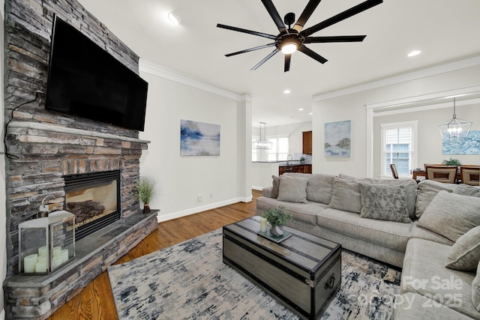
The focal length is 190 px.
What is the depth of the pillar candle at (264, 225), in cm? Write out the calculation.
Opposite edges: (263, 217), (263, 232)
Actual size: about 15.4 cm
Apparent size = 232 - 217 = 15 px
Depth = focal length * actual size / apparent size = 190 * 15.4 / 15 = 195.1 cm
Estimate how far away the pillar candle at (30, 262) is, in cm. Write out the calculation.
Opposite edges: (30, 254), (30, 272)
Actual size: about 14.8 cm
Apparent size = 272 - 254 = 18 px
Depth = focal length * actual size / apparent size = 190 * 14.8 / 18 = 156.2 cm
